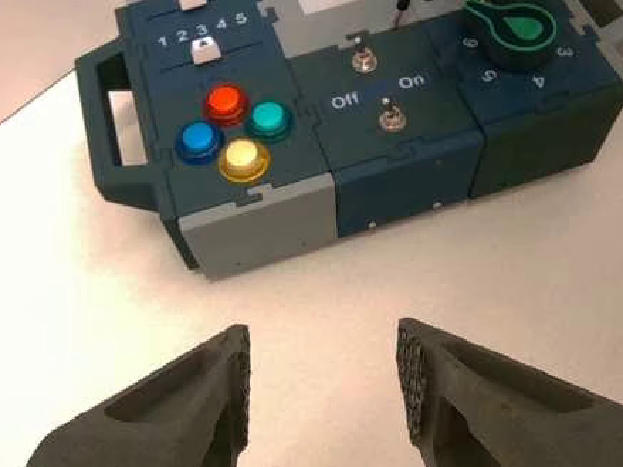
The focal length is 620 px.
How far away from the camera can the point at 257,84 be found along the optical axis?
0.421m

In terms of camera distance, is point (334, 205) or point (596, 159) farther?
point (596, 159)

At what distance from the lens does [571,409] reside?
3.52 inches

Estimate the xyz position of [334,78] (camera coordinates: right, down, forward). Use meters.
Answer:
(0.015, -0.105, 0.419)

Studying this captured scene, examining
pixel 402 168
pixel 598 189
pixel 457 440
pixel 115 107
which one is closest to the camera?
pixel 457 440

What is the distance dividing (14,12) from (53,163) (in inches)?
4.80

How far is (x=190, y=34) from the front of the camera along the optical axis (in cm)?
44.6

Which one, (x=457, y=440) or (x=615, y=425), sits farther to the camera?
(x=457, y=440)

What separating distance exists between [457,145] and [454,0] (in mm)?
126

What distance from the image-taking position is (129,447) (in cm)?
8.0

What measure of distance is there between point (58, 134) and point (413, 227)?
1.015ft

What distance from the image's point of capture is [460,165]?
406 millimetres

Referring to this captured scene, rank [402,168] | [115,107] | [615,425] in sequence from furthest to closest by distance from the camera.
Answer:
[115,107]
[402,168]
[615,425]

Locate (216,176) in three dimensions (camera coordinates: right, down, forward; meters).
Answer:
(-0.060, -0.036, 0.387)

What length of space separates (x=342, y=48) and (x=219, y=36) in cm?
9.0

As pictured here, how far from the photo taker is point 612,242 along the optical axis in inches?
17.54

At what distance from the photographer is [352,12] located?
448 millimetres

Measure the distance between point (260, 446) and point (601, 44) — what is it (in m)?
0.348

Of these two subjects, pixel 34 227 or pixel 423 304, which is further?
pixel 34 227

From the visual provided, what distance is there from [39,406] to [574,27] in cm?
44.9

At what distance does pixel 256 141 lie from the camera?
399mm

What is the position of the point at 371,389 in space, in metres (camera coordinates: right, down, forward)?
(0.039, 0.103, 0.406)

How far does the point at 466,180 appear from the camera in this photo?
428mm
